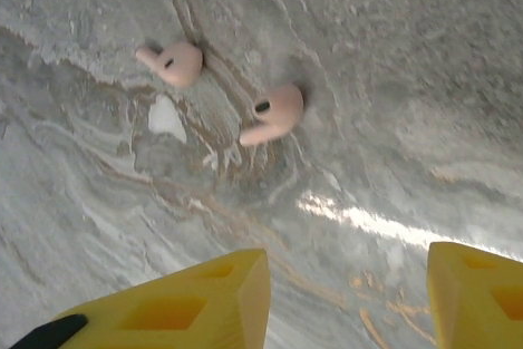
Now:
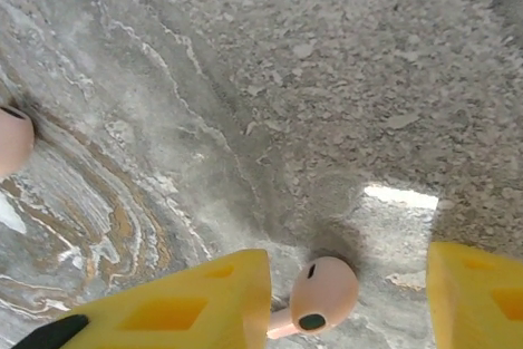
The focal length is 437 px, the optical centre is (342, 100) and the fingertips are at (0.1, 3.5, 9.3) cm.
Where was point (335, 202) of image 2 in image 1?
[390, 103]
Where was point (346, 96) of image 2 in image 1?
[397, 19]
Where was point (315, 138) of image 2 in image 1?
[376, 52]
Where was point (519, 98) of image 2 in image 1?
[516, 10]
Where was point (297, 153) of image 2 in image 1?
[364, 65]
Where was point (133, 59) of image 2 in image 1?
[266, 5]
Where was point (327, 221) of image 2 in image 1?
[384, 120]
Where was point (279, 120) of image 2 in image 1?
[353, 41]
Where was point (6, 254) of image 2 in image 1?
[171, 160]
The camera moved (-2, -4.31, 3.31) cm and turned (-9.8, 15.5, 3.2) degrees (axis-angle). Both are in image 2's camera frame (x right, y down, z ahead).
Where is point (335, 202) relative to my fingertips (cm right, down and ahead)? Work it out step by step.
In image 1: (390, 103)
Lens distortion: small
Without the rotation = (390, 103) rotated by (9.8, -15.5, -3.2) degrees = (269, 28)
Disparity in y = 28 − 202 = -174 px
Pixels from centre = 28 − 100 = -72 px
Depth = (focal length × move down − pixels from centre × move ahead) / disparity = (437 × (-4.31) − (-72) × 3.31) / (-174) = (-1883.47 − (-238.32)) / (-174) = -1645.15 / (-174) = 9.5 cm
Right of the camera = (x − centre x) × depth / focal length = (335 − 342) × 9.5 / 437 = -0.2 cm
Down from the camera = (y − centre y) × depth / focal length = (202 − 100) × 9.5 / 437 = 2.2 cm
Offset = (right, down, depth) − fingertips = (-0.2, 2.2, 9.5) − (0.1, 3.5, 9.3) = (-0.3, -1.3, 0.2) cm
Between the fingers? maybe
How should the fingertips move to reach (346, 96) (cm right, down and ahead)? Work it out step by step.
In image 1: (397, 19)
Lens distortion: small
Without the rotation = (397, 19) rotated by (9.8, -15.5, -3.2) degrees = (271, -62)
Disparity in y = -62 − 96 = -158 px
Pixels from centre = -62 − 100 = -162 px
Depth = (focal length × move down − pixels from centre × move ahead) / disparity = (437 × (-4.31) − (-162) × 3.31) / (-158) = (-1883.47 − (-536.22)) / (-158) = -1347.25 / (-158) = 8.5 cm
Right of the camera = (x − centre x) × depth / focal length = (346 − 342) × 8.5 / 437 = 0.1 cm
Down from the camera = (y − centre y) × depth / focal length = (96 − 100) × 8.5 / 437 = -0.1 cm
Offset = (right, down, depth) − fingertips = (0.1, -0.1, 8.5) − (0.1, 3.5, 9.3) = (0.0, -3.6, -0.8) cm
Between the fingers? no
